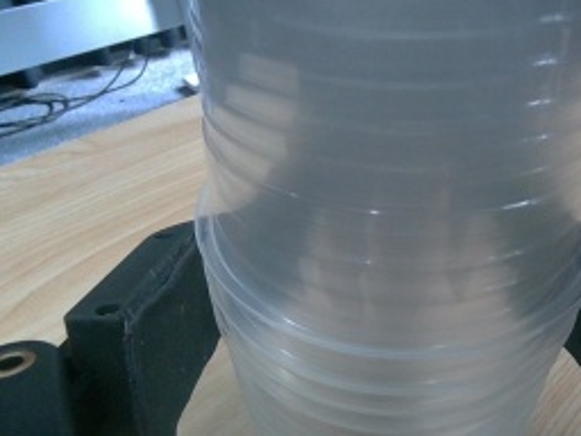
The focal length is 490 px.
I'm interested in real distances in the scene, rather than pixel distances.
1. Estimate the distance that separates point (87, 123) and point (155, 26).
38.9 centimetres
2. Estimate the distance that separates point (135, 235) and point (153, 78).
181.1 centimetres
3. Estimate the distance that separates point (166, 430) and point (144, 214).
20.5 centimetres
